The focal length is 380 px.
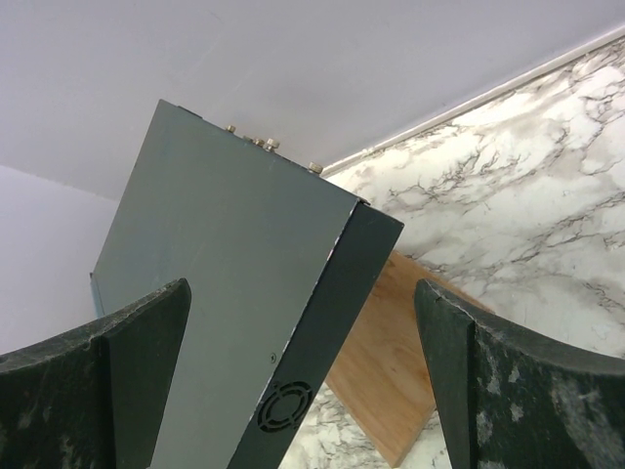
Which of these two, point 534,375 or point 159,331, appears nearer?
point 534,375

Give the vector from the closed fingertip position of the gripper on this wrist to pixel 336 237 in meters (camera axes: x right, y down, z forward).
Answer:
(0.016, -0.019, 0.046)

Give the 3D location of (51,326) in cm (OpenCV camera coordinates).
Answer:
(-58.0, 19.6, 83.0)

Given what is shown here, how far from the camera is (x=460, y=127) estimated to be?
0.55 m

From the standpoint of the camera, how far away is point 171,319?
132 millimetres

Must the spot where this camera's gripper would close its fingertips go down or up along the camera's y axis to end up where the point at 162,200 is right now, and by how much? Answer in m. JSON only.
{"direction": "up", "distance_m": 0.059}

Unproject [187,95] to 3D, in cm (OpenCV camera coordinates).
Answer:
(-20.8, -23.2, 62.1)

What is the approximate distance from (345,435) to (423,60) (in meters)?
0.53

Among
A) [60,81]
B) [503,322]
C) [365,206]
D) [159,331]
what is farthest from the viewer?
[60,81]

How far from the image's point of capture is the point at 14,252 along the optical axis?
82.1 centimetres

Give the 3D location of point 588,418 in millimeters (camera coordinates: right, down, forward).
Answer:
(40, 27, 55)

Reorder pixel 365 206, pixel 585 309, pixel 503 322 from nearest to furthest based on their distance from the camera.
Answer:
pixel 503 322, pixel 365 206, pixel 585 309

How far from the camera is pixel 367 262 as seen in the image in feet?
0.70

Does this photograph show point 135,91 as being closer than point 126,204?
No

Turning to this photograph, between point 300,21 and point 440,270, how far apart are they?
36.7 centimetres

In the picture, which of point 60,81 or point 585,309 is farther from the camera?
point 60,81

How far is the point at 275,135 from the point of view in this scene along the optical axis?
0.70 metres

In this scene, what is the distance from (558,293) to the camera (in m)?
0.39

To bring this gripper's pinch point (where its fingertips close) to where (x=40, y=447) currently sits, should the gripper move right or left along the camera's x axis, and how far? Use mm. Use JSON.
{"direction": "left", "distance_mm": 45}

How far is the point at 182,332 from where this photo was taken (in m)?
0.14

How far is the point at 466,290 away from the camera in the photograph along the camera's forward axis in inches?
18.39

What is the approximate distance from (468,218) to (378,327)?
18.9 cm

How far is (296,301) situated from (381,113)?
19.27 inches

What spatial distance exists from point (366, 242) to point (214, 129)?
0.21 metres

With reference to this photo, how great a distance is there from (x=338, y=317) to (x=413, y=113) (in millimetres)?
483

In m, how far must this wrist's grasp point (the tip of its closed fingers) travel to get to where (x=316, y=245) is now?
0.06

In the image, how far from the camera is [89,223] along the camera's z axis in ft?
3.07
